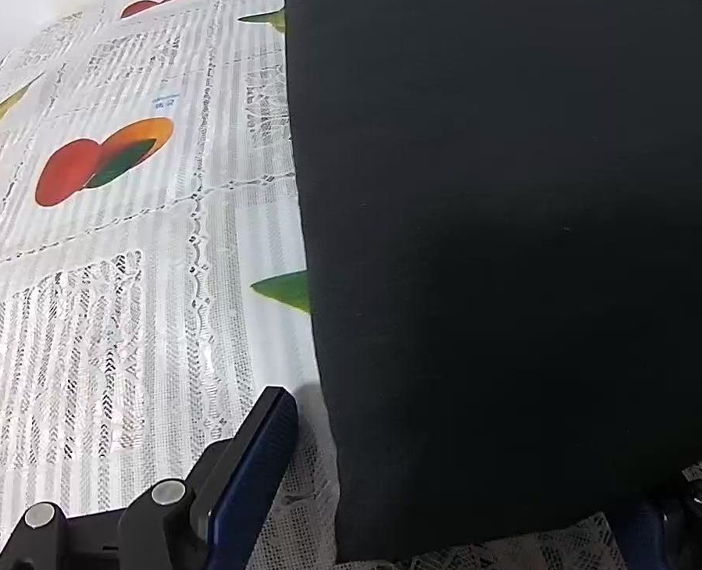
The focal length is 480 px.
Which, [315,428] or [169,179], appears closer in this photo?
[315,428]

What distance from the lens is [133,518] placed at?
7.2cm

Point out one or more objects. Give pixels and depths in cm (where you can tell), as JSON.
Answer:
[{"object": "black garment", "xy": [559, 199]}, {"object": "fruit-print tablecloth", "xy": [90, 277], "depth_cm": 16.3}]

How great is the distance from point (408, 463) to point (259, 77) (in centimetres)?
21.2

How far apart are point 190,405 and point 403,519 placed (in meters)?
0.071

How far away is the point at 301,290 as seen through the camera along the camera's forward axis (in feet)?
0.483

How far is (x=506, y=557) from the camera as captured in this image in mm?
94

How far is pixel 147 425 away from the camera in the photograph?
0.124m

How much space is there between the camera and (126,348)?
0.143 metres

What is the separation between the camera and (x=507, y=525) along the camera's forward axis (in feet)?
0.255

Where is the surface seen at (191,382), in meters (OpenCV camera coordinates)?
(-0.046, 0.028, 0.132)

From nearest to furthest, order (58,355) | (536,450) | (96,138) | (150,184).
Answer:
(536,450), (58,355), (150,184), (96,138)

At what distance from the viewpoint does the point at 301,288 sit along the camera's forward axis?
14.8cm

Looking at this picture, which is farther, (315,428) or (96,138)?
(96,138)

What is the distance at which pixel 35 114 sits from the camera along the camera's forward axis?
25.4cm

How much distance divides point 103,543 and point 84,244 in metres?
0.136

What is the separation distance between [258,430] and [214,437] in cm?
2.7

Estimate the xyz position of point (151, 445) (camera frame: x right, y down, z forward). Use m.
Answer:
(-0.056, 0.044, 0.120)
